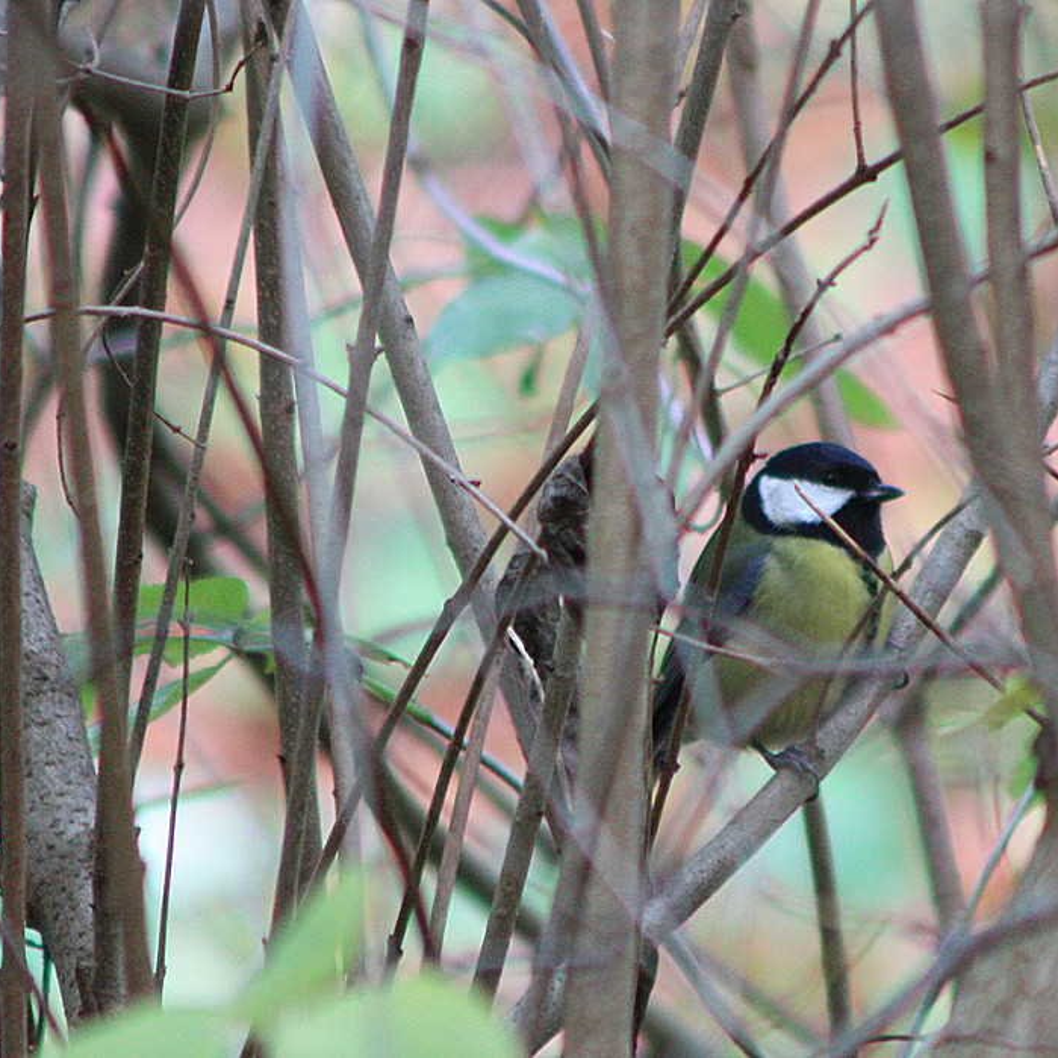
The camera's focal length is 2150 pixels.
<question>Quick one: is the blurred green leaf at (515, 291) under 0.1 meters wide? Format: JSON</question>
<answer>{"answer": true}</answer>
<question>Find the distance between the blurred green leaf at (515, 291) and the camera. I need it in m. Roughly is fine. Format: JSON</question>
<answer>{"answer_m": 0.87}</answer>
